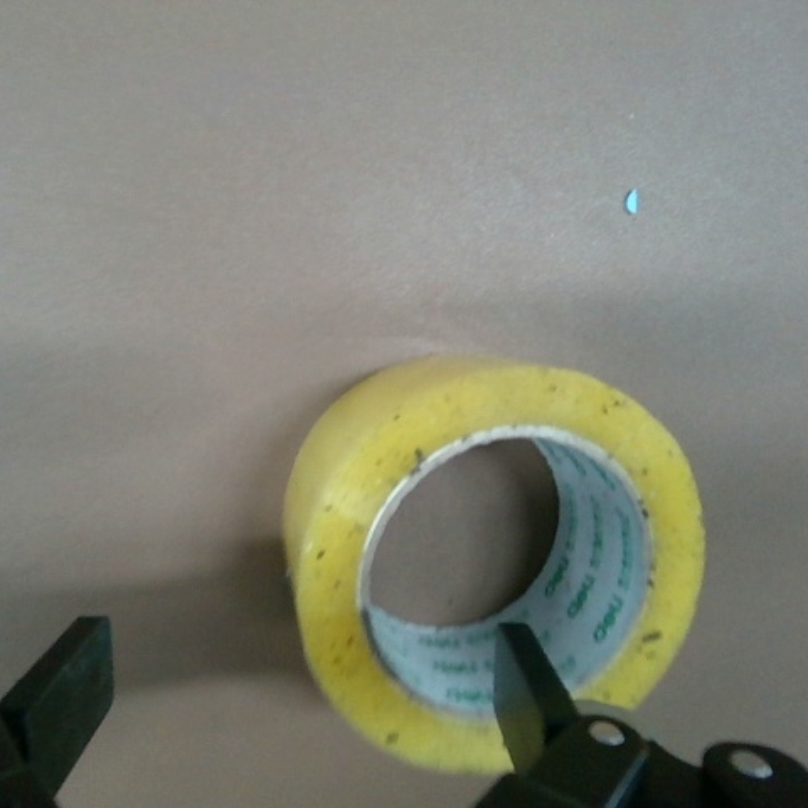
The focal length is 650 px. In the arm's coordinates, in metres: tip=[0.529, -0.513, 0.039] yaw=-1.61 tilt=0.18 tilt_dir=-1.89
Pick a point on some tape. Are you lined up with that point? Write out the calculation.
Tape: pixel (606, 605)
Where the gripper would land: (304, 657)
Gap right in the picture ≈ 0.084 m
Gap up in the picture ≈ 0.005 m
Picture right, in the arm's axes = (cos(yaw), sin(yaw)) = (cos(-1.61), sin(-1.61)) = (-0.039, -0.999)
Picture up, in the arm's axes = (-sin(yaw), cos(yaw)) = (0.999, -0.039)
Move = gap right × picture right + gap up × picture up = 0.084 × (-0.039, -0.999) + 0.005 × (0.999, -0.039) = (0.002, -0.084) m
New position = tip + move = (0.529, -0.513) + (0.002, -0.084) = (0.531, -0.597) m
Distance to move = √(0.002² + (-0.084)²) = 0.084 m
Lined up (within 0.02 m)? 0.084 ≥ 0.02, so no
